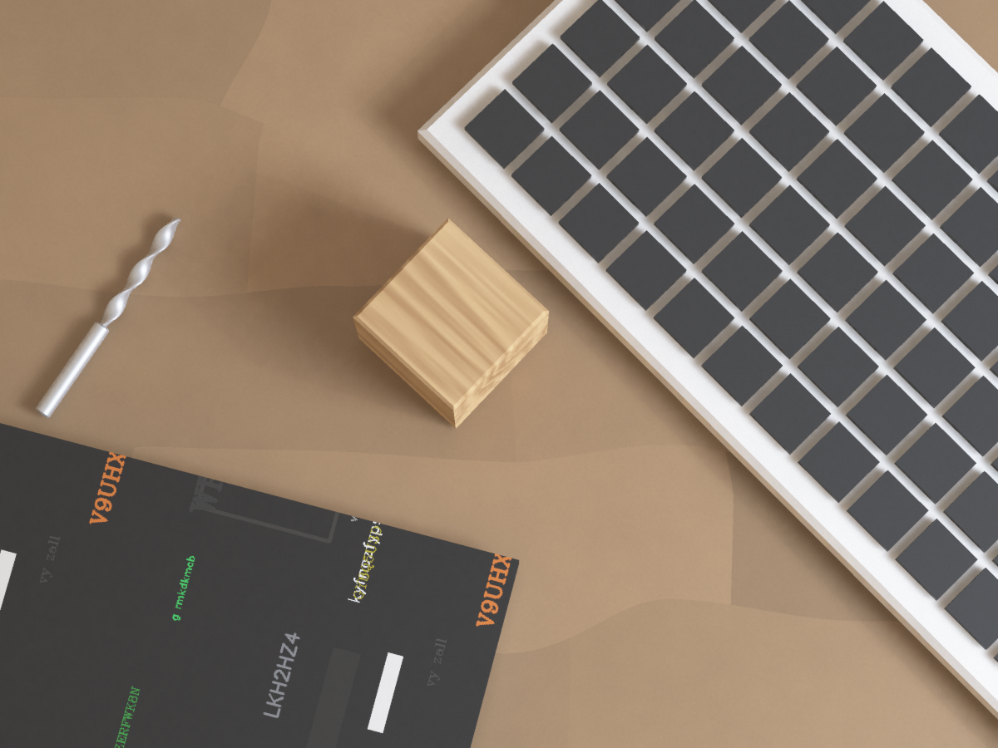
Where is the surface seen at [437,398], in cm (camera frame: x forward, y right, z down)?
(81.5, -1.7, 0.7)

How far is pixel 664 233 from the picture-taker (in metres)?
0.838

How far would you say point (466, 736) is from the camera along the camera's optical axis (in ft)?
2.703

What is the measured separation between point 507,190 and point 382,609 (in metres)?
0.123

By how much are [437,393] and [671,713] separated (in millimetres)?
114

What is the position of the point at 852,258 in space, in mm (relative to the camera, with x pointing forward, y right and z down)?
(837, 99, -32)

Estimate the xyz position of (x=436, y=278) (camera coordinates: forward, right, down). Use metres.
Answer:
(0.815, -0.017, -0.026)

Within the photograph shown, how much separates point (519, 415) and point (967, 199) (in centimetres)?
14.1

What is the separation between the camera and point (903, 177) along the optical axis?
2.757ft

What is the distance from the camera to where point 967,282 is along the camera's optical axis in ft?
2.752

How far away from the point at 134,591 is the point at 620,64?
0.202 m

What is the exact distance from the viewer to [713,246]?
0.840m

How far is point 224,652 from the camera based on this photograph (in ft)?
2.715

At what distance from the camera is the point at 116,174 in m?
0.858

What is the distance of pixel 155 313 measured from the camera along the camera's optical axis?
0.852 m

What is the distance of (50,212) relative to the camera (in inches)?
33.72

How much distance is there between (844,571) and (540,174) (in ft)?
0.463

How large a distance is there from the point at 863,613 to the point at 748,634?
0.108ft
